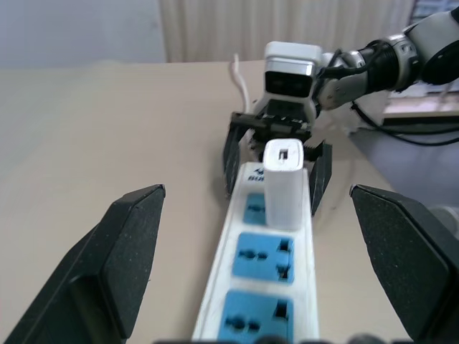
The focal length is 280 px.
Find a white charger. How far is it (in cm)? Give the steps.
Pixel: (284, 153)
Opposite edges: (283, 139), (283, 229)
Apparent span = 229 − 139 = 90 px
Real span ≈ 5.9 cm
Depth = focal length × real span ÷ apparent span = 280 × 5.9 ÷ 90 = 18.4 cm
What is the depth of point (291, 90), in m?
0.256
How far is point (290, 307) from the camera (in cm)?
14.6
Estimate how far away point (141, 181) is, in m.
0.300
